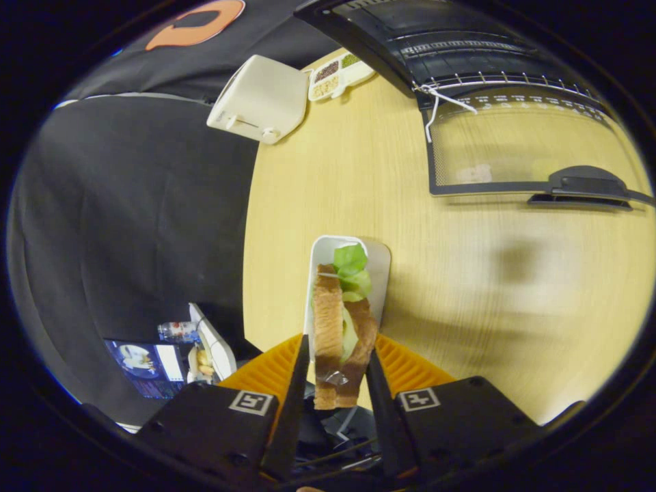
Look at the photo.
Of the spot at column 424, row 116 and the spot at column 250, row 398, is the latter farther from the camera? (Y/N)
N.
